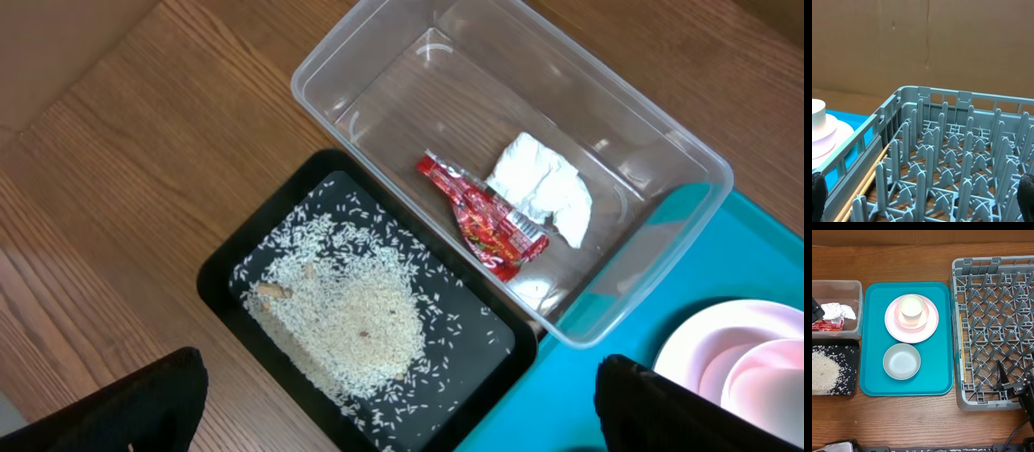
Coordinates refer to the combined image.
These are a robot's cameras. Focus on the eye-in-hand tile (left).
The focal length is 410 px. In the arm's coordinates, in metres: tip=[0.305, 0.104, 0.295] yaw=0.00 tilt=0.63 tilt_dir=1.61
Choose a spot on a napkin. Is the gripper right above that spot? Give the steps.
Napkin: pixel (542, 188)
Going straight down, the gripper lands at: (410, 315)
Offset right in the image ≈ 0.120 m
Offset up in the image ≈ 0.116 m
Image right, in the arm's axes = (cos(yaw), sin(yaw)) = (cos(0.00), sin(0.00)) = (1.000, 0.000)
Image up, in the arm's axes = (-sin(yaw), cos(yaw)) = (0.000, 1.000)
Move = offset right × image right + offset up × image up = 0.120 × (1.000, 0.000) + 0.116 × (0.000, 1.000) = (0.120, 0.116) m
Goal = tip + move = (0.305, 0.104) + (0.120, 0.116) = (0.425, 0.220) m
Distance to move = √(0.120² + 0.116²) = 0.167 m
Lined up (within 0.02 m)? 0.167 ≥ 0.02, so no
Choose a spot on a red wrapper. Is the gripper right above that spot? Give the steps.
Red wrapper: pixel (484, 216)
Going straight down, the gripper lands at: (410, 315)
Offset right in the image ≈ 0.065 m
Offset up in the image ≈ 0.090 m
Image right, in the arm's axes = (cos(yaw), sin(yaw)) = (cos(0.00), sin(0.00)) = (1.000, 0.000)
Image up, in the arm's axes = (-sin(yaw), cos(yaw)) = (0.000, 1.000)
Move = offset right × image right + offset up × image up = 0.065 × (1.000, 0.000) + 0.090 × (0.000, 1.000) = (0.065, 0.090) m
Goal = tip + move = (0.305, 0.104) + (0.065, 0.090) = (0.370, 0.194) m
Distance to move = √(0.065² + 0.090²) = 0.111 m
Lined up (within 0.02 m)? 0.111 ≥ 0.02, so no
